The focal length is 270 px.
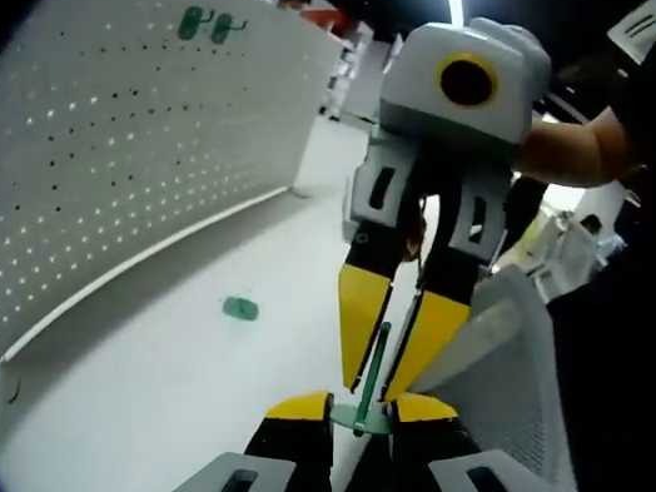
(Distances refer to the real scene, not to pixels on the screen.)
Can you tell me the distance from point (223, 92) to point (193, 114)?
0.06 metres

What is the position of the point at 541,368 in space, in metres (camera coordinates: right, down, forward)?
(0.204, 0.115, 0.174)

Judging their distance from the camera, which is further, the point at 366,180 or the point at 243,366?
the point at 243,366

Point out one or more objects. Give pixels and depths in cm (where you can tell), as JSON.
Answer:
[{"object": "white worktable", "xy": [140, 386], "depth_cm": 19.2}, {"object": "white perforated pegboard panel", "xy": [114, 150]}]

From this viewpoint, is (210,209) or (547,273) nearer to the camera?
(210,209)

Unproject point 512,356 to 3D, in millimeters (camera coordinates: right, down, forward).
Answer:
(199, 117, 220)

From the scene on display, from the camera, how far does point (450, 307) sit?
0.307 feet

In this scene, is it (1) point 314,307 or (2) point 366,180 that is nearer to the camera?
(2) point 366,180

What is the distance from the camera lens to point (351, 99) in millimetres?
4771

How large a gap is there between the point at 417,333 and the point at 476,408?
0.757 ft

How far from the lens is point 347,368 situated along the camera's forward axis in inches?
3.67

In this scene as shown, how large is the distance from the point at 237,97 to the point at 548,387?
0.52 m

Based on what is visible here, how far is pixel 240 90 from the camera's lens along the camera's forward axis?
0.34 meters

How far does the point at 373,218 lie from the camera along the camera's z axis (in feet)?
0.37

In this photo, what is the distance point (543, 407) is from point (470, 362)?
13.3cm

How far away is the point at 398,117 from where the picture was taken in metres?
0.12

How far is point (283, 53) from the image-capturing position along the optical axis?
35.3 cm

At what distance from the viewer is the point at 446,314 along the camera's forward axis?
93mm
